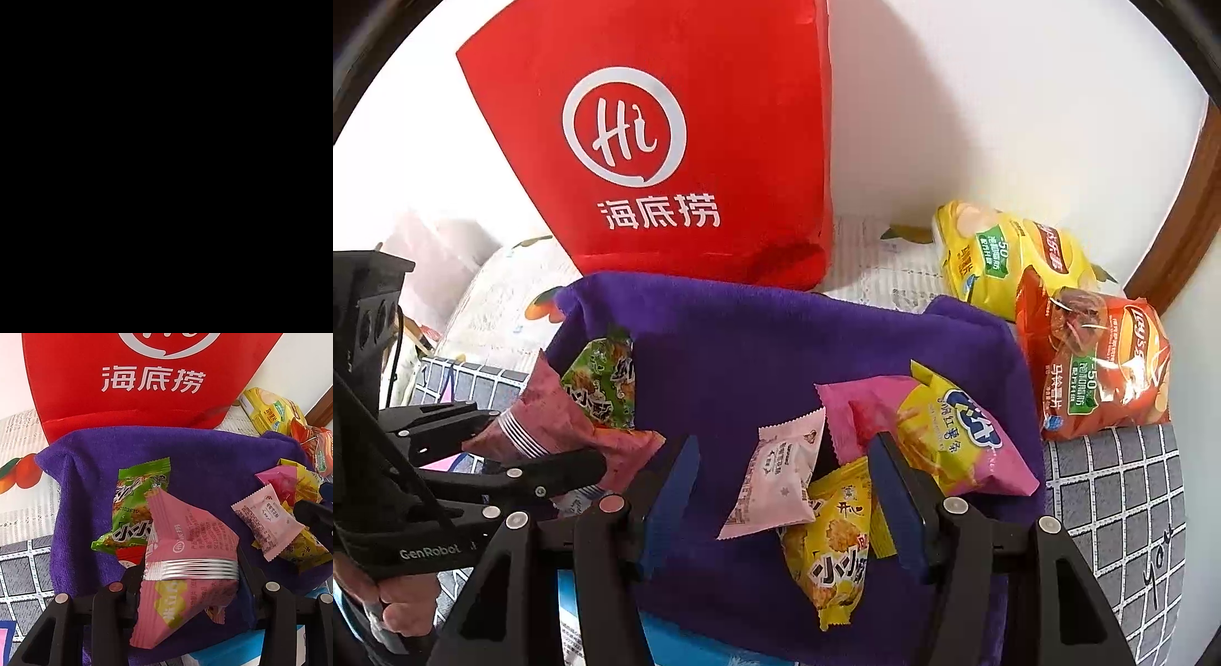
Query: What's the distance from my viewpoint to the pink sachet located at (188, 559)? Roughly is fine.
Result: 8 cm.
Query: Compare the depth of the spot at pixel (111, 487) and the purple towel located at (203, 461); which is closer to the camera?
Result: The spot at pixel (111, 487).
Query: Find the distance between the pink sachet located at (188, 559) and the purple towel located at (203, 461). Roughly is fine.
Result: 16 cm.
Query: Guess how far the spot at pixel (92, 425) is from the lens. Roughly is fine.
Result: 17 cm.
